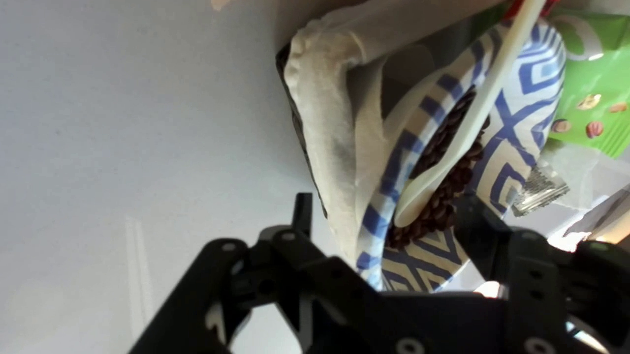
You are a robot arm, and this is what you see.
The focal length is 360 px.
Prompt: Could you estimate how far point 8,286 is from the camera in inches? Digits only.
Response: 8.2

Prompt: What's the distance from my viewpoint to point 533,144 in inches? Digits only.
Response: 8.2

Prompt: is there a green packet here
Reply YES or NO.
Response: YES

